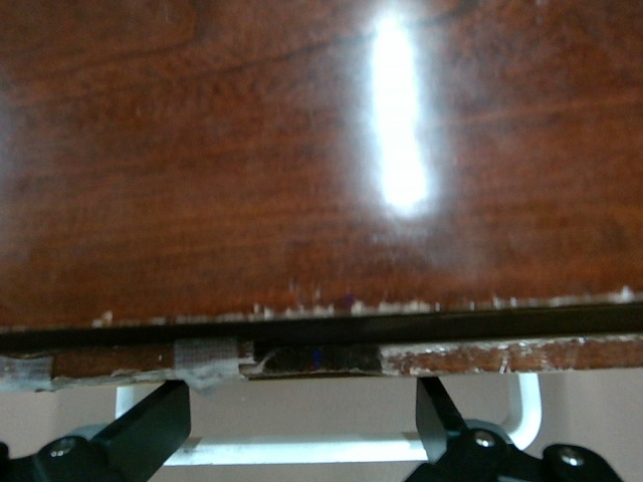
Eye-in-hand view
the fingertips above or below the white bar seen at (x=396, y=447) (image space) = above
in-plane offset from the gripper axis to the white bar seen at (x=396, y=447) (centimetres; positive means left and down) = (-4.9, 5.2)
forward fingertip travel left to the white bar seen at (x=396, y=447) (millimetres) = 43
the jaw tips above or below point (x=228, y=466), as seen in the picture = above
